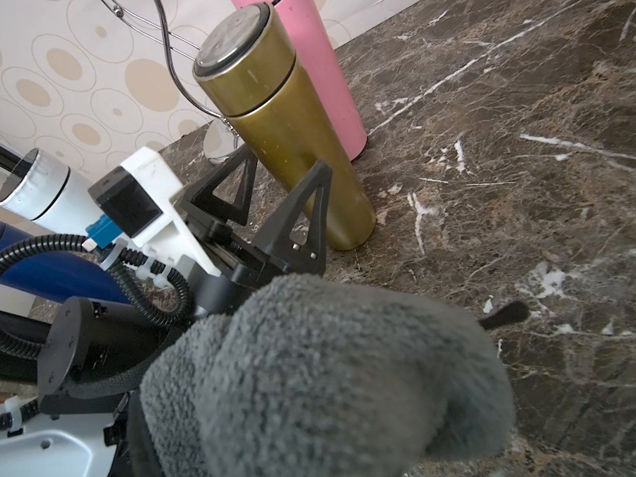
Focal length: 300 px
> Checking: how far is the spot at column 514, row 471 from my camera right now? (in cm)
Approximately 21.1 centimeters.
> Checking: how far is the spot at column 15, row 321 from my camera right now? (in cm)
Approximately 29.5 centimeters.
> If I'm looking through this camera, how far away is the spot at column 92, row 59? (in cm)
Approximately 54.0 centimeters.
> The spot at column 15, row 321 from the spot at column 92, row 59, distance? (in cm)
Approximately 48.1 centimeters.
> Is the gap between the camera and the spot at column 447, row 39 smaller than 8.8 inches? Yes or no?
No.
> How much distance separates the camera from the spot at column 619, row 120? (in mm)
Approximately 287 millimeters.
